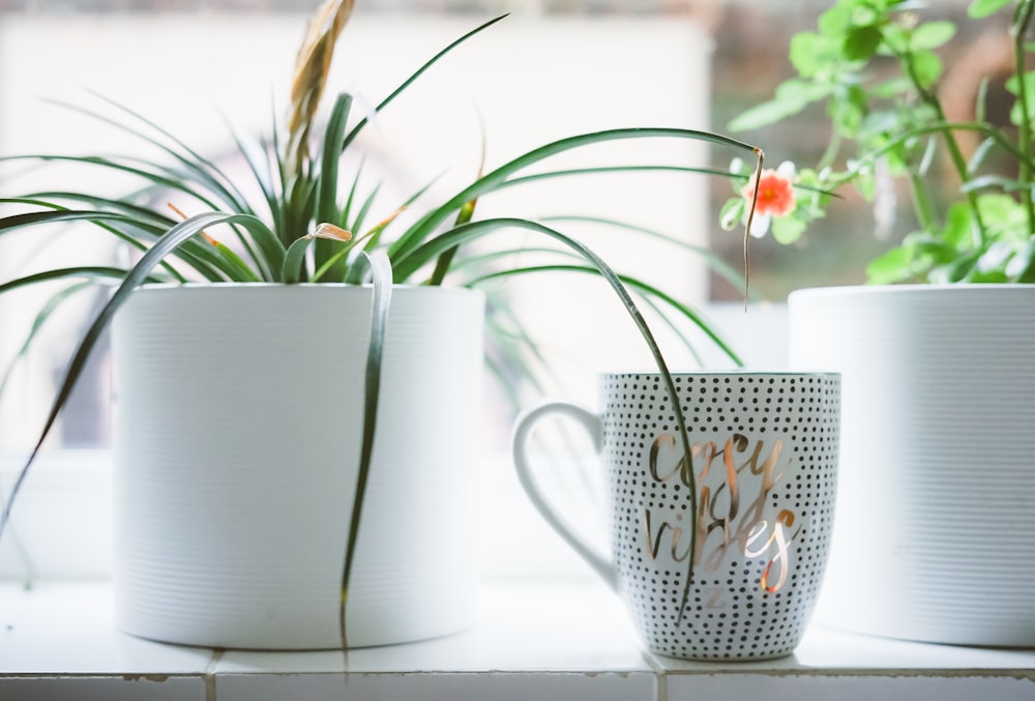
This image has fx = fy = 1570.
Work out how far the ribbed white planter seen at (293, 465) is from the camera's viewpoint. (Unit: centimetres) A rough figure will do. 58 cm
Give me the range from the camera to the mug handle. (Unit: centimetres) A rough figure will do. 61 cm
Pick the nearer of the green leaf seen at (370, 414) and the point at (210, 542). the green leaf seen at (370, 414)
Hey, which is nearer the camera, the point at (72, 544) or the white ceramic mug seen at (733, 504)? the white ceramic mug seen at (733, 504)
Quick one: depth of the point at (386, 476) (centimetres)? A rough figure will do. 59 cm
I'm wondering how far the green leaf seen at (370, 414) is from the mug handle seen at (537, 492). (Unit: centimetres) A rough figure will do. 14 cm
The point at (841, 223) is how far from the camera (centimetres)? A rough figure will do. 81 cm
